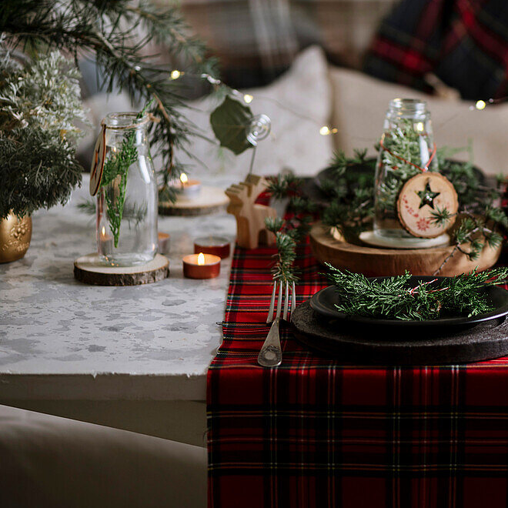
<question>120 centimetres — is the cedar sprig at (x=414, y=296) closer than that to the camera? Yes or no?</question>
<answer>No.</answer>
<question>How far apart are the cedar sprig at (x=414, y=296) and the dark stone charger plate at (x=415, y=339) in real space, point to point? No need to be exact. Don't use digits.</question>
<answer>Seven centimetres.</answer>
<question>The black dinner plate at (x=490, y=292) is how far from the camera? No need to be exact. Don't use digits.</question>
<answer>One hundred fifty-five centimetres.</answer>
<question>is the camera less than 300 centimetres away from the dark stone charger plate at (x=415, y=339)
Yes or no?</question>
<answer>Yes.</answer>
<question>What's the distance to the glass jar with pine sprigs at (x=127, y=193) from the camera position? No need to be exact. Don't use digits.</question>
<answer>One hundred sixty-nine centimetres.</answer>
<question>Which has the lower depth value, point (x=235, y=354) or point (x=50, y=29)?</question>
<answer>Point (x=235, y=354).</answer>
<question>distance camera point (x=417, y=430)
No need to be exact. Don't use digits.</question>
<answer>One hundred forty-four centimetres.</answer>
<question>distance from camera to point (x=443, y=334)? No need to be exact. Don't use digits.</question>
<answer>One hundred forty-six centimetres.</answer>
